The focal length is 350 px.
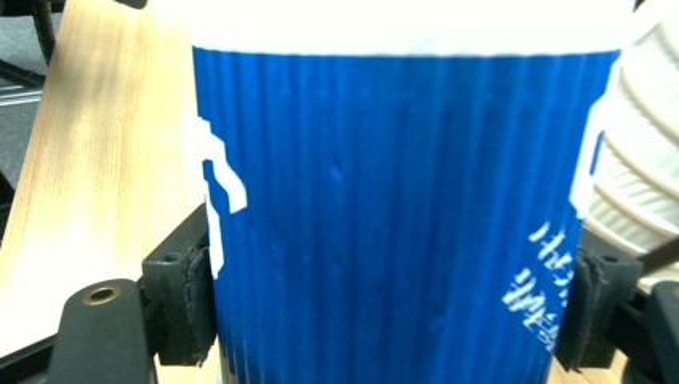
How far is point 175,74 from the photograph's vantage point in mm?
258

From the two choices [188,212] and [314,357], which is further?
[188,212]

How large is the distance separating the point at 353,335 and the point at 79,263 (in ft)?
0.58

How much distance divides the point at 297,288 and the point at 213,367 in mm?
121

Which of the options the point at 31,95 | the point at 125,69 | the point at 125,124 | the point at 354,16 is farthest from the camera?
the point at 31,95

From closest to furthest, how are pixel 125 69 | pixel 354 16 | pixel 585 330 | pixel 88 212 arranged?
pixel 354 16, pixel 585 330, pixel 88 212, pixel 125 69

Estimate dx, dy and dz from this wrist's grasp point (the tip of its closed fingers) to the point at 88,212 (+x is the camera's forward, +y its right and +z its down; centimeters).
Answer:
(7.4, -14.4, 0.4)

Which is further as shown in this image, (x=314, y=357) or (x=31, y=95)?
(x=31, y=95)

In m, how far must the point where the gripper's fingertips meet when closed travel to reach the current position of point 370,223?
0.07

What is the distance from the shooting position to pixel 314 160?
0.04 metres

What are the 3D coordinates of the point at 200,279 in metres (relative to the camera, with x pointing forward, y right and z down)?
(0.071, -0.028, 0.018)

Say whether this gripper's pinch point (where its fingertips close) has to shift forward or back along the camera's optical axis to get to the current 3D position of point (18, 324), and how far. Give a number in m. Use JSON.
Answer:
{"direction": "forward", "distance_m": 0.038}

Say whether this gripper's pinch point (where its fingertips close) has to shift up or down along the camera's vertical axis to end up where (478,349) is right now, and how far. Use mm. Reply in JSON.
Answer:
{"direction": "down", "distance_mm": 17}

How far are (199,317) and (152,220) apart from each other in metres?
0.14

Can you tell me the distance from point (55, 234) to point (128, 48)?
0.551 ft

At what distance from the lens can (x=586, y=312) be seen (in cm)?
6.7

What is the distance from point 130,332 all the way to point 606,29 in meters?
0.08

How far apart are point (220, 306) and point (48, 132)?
22.9cm

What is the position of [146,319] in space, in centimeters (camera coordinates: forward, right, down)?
(6.2, -3.4, 2.3)

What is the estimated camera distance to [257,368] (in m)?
0.06

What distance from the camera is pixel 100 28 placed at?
0.29 meters

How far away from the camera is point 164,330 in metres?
0.07

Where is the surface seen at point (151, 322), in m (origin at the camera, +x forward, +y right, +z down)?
(0.063, -0.034, 0.024)

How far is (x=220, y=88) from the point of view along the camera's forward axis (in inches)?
1.92

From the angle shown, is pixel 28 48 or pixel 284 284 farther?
pixel 28 48

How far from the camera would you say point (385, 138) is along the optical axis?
4.2 cm

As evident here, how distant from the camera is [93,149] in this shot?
212 millimetres
